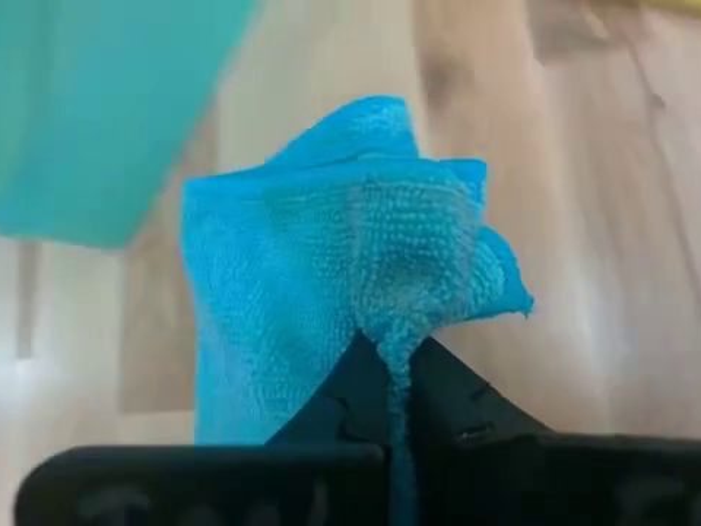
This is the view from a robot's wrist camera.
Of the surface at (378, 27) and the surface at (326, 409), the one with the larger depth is the surface at (378, 27).
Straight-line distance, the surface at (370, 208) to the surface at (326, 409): 4.9 centimetres.
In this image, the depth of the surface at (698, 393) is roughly 14.5 centimetres.
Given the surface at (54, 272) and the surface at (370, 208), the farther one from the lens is the surface at (54, 272).
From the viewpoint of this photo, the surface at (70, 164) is 21.3 centimetres away.
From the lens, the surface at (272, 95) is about 20.0 centimetres away.
